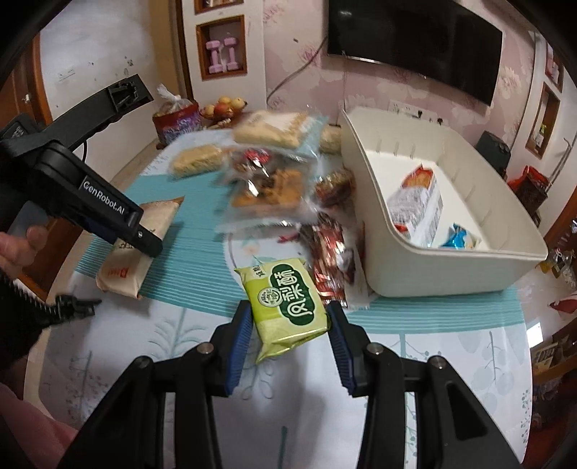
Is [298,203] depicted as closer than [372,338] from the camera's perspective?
No

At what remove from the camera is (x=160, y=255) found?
0.227 m

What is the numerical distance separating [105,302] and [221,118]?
3.442 feet

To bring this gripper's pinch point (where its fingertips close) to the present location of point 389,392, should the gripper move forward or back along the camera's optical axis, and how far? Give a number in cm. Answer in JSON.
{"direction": "back", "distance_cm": 7.8}

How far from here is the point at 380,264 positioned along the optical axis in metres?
0.164

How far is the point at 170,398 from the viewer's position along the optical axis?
136mm

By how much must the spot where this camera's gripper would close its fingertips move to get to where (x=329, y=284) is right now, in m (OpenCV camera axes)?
(0.034, -0.005, 0.060)

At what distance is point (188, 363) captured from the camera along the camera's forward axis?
6.6cm

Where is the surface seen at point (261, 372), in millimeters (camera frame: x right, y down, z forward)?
(-21, 98, 155)

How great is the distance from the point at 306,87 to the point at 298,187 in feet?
3.840

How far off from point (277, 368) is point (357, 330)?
0.320ft

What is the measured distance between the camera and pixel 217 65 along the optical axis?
35.62 inches

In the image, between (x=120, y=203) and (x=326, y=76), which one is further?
(x=326, y=76)

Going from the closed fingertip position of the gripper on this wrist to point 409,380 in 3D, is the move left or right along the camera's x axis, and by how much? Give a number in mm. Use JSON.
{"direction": "right", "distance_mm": 43}

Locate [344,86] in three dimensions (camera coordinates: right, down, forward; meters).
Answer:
(0.319, -0.924, 0.983)

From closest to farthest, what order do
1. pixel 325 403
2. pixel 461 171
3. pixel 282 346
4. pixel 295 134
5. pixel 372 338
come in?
pixel 282 346 → pixel 325 403 → pixel 372 338 → pixel 295 134 → pixel 461 171

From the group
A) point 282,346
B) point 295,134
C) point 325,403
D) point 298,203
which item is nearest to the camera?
point 282,346

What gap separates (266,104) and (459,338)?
1.337 meters

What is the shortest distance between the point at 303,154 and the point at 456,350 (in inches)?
10.71

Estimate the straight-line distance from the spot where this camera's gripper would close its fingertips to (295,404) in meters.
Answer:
0.083

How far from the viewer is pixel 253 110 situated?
109.4cm

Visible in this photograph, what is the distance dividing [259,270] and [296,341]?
0.047m

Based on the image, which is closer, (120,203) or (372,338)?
(120,203)

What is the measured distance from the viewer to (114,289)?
142 mm

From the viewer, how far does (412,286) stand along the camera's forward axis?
169 mm

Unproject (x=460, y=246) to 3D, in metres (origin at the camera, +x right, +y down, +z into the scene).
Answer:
(0.203, -0.003, 0.204)

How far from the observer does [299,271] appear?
0.424 ft
